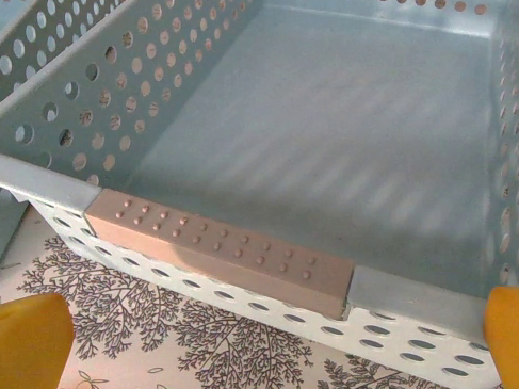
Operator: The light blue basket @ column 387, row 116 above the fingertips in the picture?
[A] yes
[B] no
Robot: [A]
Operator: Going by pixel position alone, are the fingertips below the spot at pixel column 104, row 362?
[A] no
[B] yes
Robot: [A]
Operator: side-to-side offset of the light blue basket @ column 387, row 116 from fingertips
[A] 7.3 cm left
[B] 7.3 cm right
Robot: [B]
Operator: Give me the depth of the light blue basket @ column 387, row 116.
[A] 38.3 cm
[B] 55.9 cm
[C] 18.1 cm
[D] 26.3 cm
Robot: [D]
